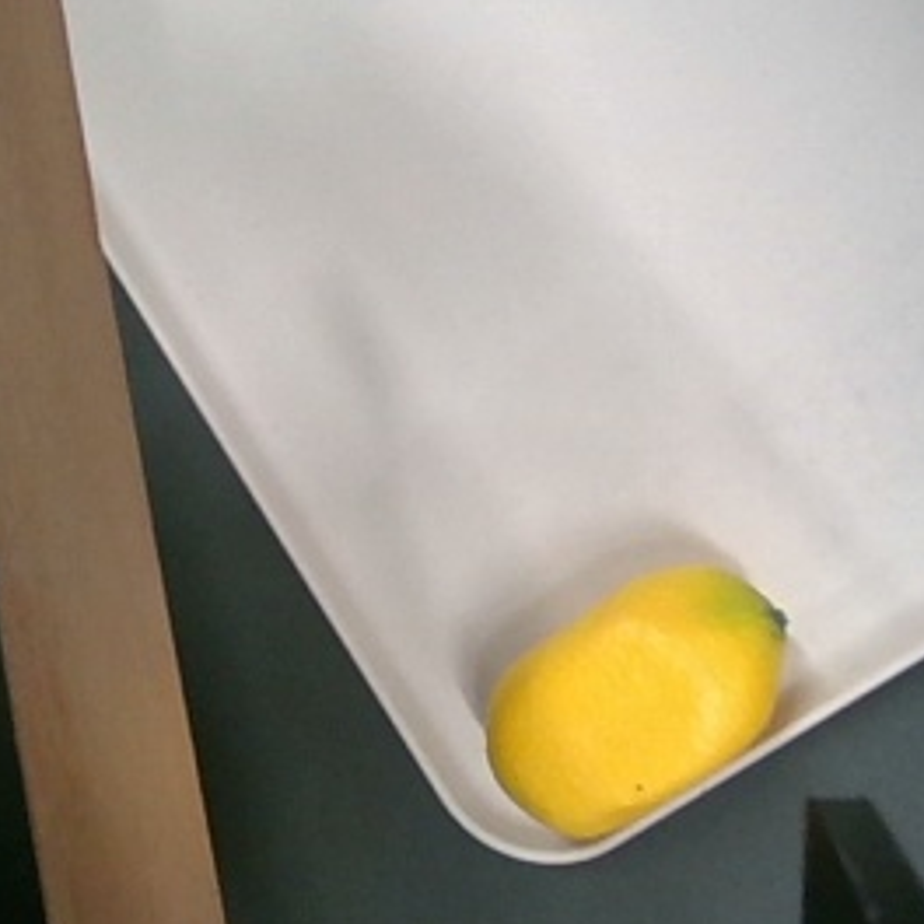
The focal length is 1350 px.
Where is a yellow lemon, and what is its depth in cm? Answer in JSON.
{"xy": [621, 708], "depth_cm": 32.7}
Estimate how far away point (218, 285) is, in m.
0.40
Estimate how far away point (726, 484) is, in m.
0.36
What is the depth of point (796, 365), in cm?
35.9
